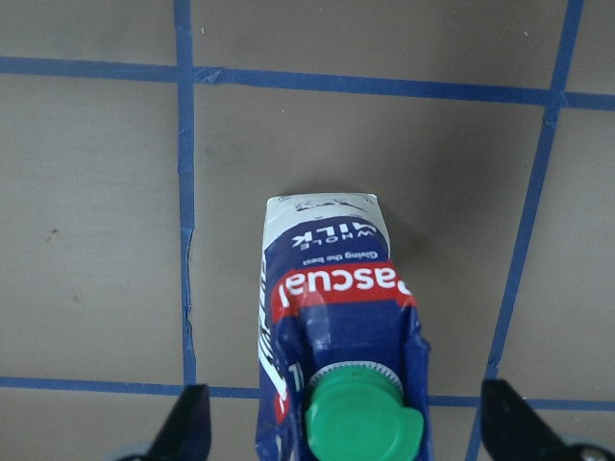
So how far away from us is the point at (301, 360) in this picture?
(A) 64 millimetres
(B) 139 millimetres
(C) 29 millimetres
B
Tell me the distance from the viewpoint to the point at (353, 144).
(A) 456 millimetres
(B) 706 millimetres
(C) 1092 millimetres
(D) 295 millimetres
D
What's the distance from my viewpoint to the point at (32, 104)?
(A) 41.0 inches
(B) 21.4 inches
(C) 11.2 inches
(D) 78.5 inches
C
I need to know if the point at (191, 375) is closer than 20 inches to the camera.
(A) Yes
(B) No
A
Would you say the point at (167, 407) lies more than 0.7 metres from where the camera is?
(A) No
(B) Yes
A
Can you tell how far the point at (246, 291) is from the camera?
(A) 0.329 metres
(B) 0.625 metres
A
